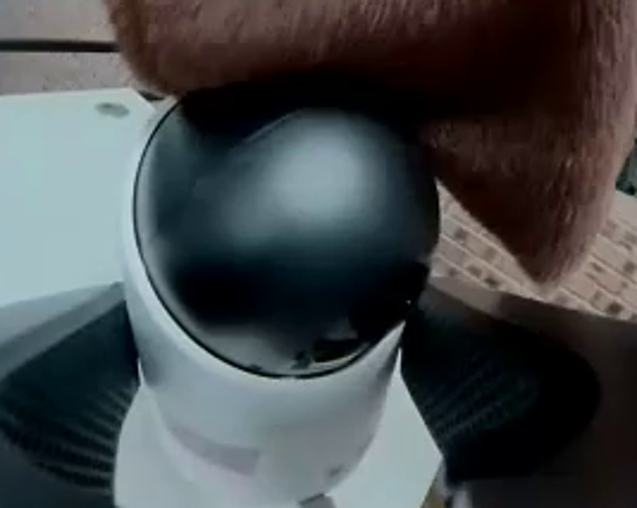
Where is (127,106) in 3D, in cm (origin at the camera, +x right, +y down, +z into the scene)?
(-37.7, -26.9, 60.5)

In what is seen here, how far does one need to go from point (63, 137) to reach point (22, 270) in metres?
0.271

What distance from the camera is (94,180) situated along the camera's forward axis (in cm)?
44.2

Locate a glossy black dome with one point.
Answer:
(285, 222)

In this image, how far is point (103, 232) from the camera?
395 millimetres

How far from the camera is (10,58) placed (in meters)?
2.670

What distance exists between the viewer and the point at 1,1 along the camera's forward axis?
2.617m

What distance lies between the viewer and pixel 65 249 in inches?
14.05

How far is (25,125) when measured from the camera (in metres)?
0.441

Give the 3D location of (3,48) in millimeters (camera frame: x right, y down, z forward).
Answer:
(-773, -432, 582)

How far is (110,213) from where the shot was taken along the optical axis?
1.379 ft

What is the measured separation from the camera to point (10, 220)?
13.37 inches
